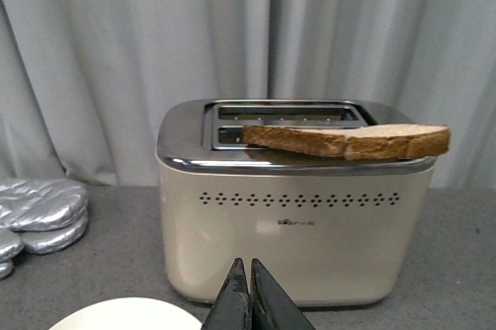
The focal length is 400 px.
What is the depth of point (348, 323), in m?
0.40
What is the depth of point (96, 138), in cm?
59.2
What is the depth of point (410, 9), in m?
0.50
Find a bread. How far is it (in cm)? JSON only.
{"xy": [347, 140], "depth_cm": 24.8}
